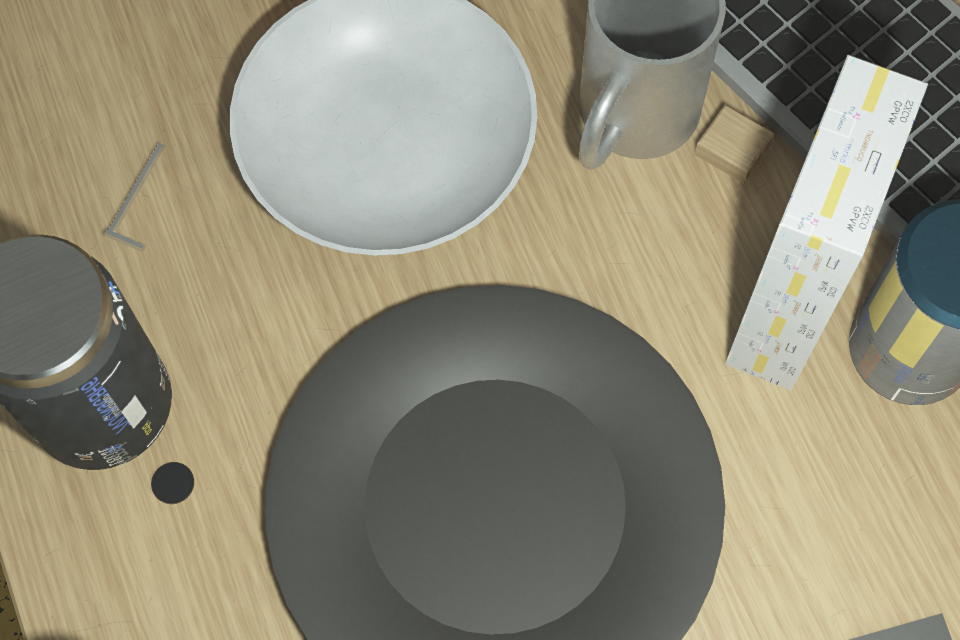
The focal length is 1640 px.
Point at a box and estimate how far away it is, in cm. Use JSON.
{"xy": [827, 220], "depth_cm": 70.1}
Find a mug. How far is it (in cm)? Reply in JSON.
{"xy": [644, 86], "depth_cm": 83.9}
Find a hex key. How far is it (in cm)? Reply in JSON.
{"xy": [129, 202], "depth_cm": 90.7}
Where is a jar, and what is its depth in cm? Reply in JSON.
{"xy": [76, 356], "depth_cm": 72.6}
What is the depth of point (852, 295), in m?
0.89
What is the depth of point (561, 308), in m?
0.87
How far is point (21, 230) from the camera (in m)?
0.91
